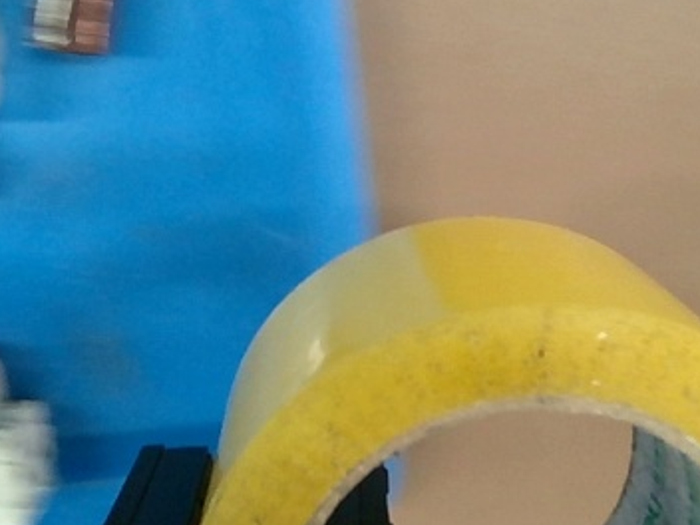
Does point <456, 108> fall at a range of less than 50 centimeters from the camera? yes
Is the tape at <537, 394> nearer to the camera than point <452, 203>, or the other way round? the tape at <537, 394>
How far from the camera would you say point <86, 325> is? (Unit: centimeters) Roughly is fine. roughly 33 centimeters
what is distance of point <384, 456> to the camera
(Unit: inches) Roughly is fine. roughly 4 inches
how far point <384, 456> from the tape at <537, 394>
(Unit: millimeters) roughly 23 millimeters
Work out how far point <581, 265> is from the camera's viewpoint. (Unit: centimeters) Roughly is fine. roughly 12 centimeters
